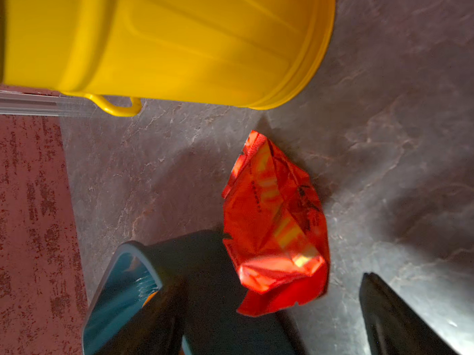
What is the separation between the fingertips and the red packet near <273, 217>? 2.8cm
